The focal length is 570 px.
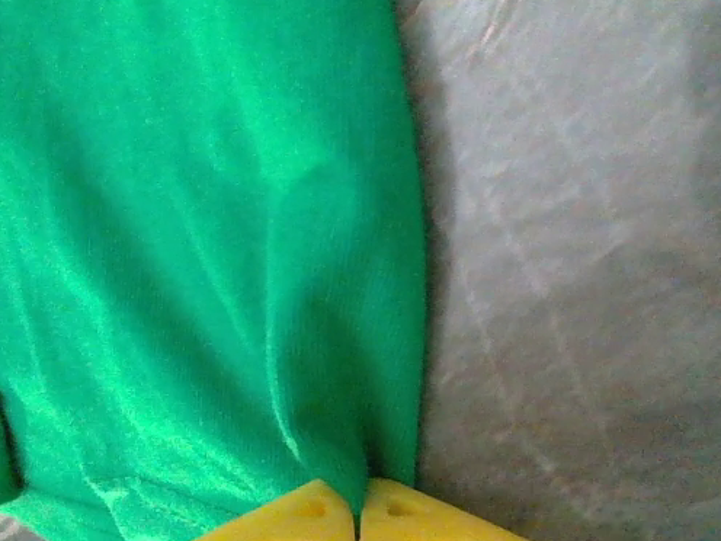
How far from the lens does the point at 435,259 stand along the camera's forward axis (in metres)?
0.077

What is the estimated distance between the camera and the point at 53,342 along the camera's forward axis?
14.5cm

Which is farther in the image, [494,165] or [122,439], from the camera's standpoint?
[122,439]

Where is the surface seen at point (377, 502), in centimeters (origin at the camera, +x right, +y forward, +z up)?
(0.2, 7.9, -3.3)

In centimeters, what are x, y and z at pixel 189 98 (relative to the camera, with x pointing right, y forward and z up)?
(-2.8, 9.3, 2.8)

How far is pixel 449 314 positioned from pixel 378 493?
28 millimetres

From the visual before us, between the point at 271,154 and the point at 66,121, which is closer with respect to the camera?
the point at 271,154

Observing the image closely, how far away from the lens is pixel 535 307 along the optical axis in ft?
0.231

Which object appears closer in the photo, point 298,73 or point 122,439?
point 298,73

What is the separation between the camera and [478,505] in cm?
8.3

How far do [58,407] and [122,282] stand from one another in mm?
56

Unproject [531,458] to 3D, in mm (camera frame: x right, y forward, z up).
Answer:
(23, 76, -26)

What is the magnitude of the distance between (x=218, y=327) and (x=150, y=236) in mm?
24

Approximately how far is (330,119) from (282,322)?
0.095ft

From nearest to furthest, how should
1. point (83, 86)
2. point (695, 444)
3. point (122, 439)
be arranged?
point (695, 444) < point (83, 86) < point (122, 439)

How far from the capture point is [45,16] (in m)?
0.115

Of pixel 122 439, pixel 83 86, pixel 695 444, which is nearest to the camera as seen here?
pixel 695 444

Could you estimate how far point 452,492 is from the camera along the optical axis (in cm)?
8.6

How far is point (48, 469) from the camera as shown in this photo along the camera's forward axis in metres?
0.176

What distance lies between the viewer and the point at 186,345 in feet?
0.358

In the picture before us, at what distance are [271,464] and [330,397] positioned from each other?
0.087 ft

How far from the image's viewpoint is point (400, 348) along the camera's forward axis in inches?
3.17
